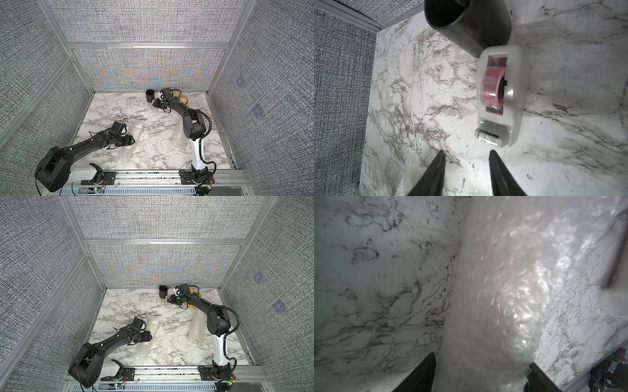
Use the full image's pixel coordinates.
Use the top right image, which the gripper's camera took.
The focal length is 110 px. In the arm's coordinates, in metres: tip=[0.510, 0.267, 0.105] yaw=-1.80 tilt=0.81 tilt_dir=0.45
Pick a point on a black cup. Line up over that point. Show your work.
Black cup: at (466, 25)
Going straight down, the gripper lands at: (488, 144)
Gap right in the image ≈ 0.000 m
Gap up in the image ≈ 0.116 m
Image right, in the arm's axes = (cos(yaw), sin(yaw)) = (cos(-1.80), sin(-1.80)) = (-0.227, -0.974)
Image up, in the arm's axes = (-sin(yaw), cos(yaw)) = (0.974, -0.227)
Move = gap right · image right + gap up · image up = 0.000 · (-0.227, -0.974) + 0.116 · (0.974, -0.227) = (0.113, -0.026) m
New position = tip + move = (0.510, 0.267) + (0.113, -0.026) = (0.623, 0.241) m
Length of the move = √(0.113² + (-0.026)²) = 0.116 m
Lined up already (within 0.02 m)? 0.116 ≥ 0.02, so no
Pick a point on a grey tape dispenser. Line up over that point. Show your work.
Grey tape dispenser: at (500, 95)
Going straight down, the gripper lands at: (488, 144)
Gap right in the image ≈ 0.019 m
Gap up in the image ≈ 0.054 m
Image right, in the arm's axes = (cos(yaw), sin(yaw)) = (cos(-1.80), sin(-1.80)) = (-0.227, -0.974)
Image up, in the arm's axes = (-sin(yaw), cos(yaw)) = (0.974, -0.227)
Move = gap right · image right + gap up · image up = 0.019 · (-0.227, -0.974) + 0.054 · (0.974, -0.227) = (0.048, -0.031) m
New position = tip + move = (0.510, 0.267) + (0.048, -0.031) = (0.558, 0.236) m
Length of the move = √(0.048² + (-0.031)²) = 0.057 m
Lined up already (within 0.02 m)? 0.057 ≥ 0.02, so no
